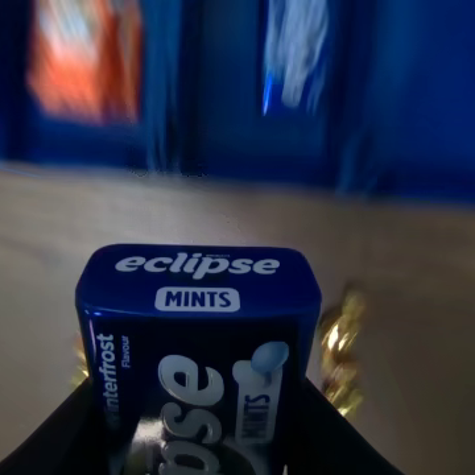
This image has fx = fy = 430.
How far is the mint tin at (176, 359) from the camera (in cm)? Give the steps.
Physical size ≈ 3.5 cm
Edges: (87, 359), (308, 359)
Size in pixels = 308 - 87 = 221 px
Depth = focal length * physical size / size in pixels = 430 * 3.5 / 221 = 6.8 cm
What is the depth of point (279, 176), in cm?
25.8
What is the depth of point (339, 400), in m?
0.288
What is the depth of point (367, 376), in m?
0.288
